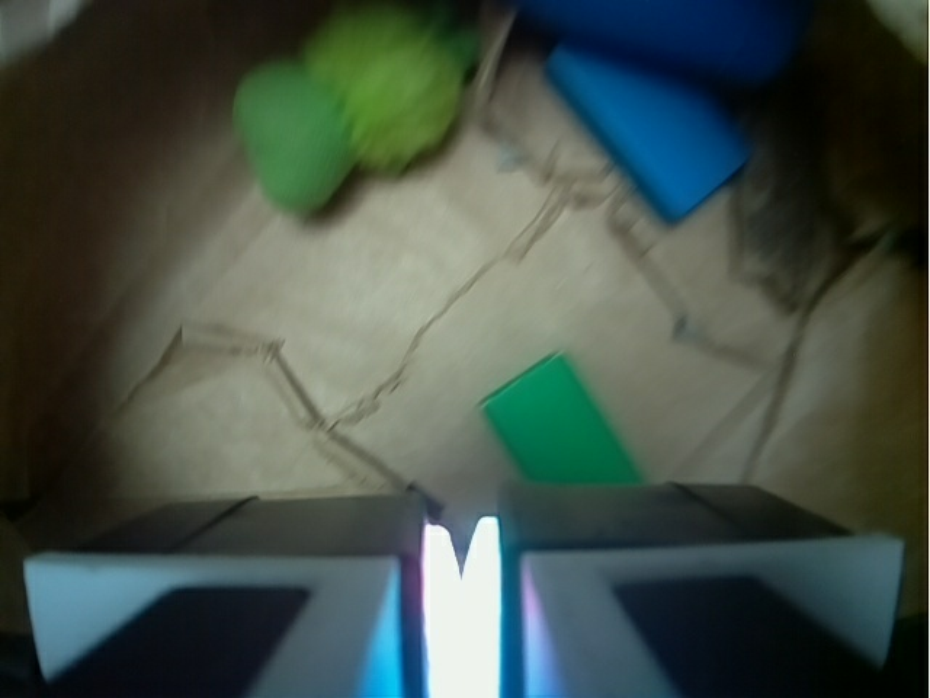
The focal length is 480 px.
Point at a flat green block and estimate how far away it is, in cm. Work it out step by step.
Location: (560, 425)
Edges: (519, 467), (602, 414)
Size in pixels = √((602 - 519)² + (467 - 414)²) = 98 px
Physical size ≈ 3.0 cm
Depth = focal length · physical size / size in pixels = 480 · 3.0 / 98 = 14.7 cm
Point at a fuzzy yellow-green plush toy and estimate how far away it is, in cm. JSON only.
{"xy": [381, 70], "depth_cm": 12.5}
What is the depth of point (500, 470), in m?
0.158
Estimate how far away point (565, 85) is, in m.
0.143
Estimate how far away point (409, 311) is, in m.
0.158
